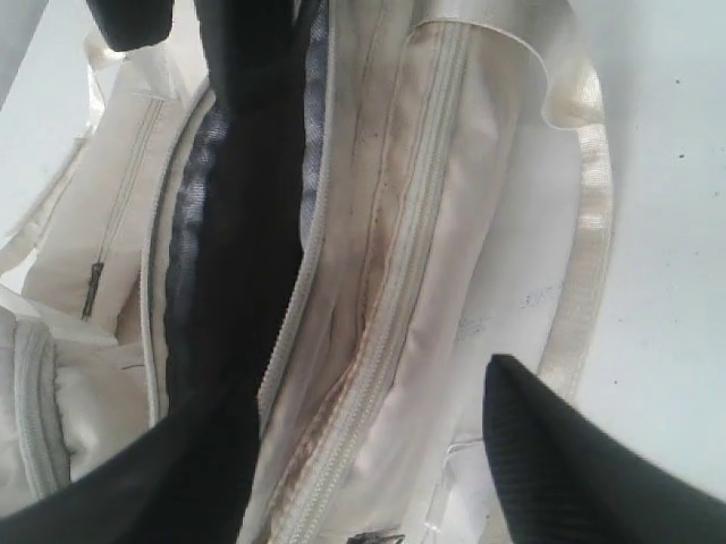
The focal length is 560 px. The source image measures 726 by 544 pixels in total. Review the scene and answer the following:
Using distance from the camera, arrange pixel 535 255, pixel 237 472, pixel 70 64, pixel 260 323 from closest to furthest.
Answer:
pixel 237 472, pixel 260 323, pixel 535 255, pixel 70 64

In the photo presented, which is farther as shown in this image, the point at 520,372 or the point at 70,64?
the point at 70,64

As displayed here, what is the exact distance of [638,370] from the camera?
255 mm

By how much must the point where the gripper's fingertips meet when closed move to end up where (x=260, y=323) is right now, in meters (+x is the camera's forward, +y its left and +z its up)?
(0.063, 0.035, 0.007)

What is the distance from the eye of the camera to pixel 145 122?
16.71 inches

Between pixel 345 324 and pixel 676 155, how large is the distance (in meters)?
0.205

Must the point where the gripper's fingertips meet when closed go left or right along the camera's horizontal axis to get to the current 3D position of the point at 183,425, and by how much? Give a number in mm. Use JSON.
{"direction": "left", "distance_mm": 29}

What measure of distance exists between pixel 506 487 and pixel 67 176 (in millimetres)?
532

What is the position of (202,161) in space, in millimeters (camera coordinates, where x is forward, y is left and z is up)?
(190, 54, 29)

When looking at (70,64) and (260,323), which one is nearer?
(260,323)

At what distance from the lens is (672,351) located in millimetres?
252

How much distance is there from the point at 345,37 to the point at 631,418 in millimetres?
201

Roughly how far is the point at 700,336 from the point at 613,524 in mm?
224

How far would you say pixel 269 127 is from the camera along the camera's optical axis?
19.3 centimetres

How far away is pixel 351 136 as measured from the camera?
0.631 feet

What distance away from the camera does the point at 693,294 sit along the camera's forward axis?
257mm

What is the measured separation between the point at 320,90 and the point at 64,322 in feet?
0.903

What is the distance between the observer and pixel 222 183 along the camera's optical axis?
0.618 ft

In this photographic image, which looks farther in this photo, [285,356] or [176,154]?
[176,154]

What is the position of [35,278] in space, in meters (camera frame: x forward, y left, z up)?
(0.426, 0.246, -0.024)

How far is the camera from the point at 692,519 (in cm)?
6.2

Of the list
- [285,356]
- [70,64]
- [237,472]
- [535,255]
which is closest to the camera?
[237,472]

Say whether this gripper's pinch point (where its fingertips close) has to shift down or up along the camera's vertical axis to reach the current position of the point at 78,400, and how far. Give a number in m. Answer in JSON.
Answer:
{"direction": "down", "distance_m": 0.029}

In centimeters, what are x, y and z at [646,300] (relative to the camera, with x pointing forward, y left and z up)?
(26.4, -13.3, -2.5)

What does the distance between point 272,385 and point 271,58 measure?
105 mm

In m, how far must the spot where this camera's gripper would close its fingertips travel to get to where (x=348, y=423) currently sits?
0.053

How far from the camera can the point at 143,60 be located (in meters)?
0.416
